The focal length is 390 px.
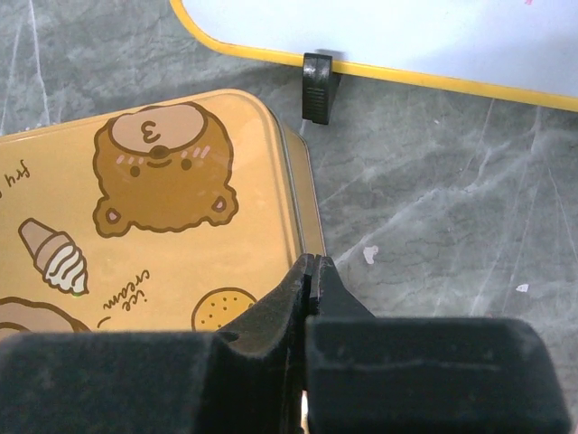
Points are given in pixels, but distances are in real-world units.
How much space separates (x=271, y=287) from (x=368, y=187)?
0.081m

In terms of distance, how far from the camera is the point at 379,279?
0.201 meters

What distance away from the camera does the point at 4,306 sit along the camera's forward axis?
179 millimetres

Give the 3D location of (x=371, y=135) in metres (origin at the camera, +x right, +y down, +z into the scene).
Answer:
(0.044, -0.043, 0.204)

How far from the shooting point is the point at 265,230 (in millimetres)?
154

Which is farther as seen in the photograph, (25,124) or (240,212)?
(25,124)

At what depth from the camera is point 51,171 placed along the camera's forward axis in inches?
6.87

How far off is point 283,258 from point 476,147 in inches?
4.52

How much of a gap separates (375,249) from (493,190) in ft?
0.218

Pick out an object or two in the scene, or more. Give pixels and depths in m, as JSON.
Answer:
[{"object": "tin", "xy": [122, 226], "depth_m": 0.168}]

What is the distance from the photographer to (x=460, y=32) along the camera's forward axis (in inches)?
5.97

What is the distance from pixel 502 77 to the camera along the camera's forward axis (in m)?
0.158

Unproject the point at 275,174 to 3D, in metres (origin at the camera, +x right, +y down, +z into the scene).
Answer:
(-0.005, -0.016, 0.153)

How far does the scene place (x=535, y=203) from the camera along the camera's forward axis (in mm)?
180

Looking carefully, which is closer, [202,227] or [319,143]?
[202,227]

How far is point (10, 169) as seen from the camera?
17.8 cm

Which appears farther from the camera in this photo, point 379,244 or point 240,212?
point 379,244
